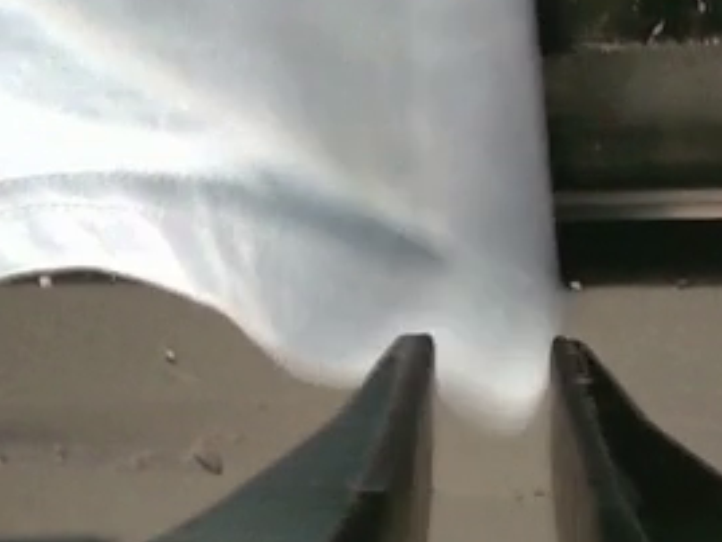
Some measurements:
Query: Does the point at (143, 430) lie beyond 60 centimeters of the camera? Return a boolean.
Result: False
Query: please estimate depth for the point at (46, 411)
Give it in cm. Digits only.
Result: 25.6
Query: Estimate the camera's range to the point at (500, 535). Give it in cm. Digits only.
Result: 23.0
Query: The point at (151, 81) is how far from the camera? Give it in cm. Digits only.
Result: 16.3
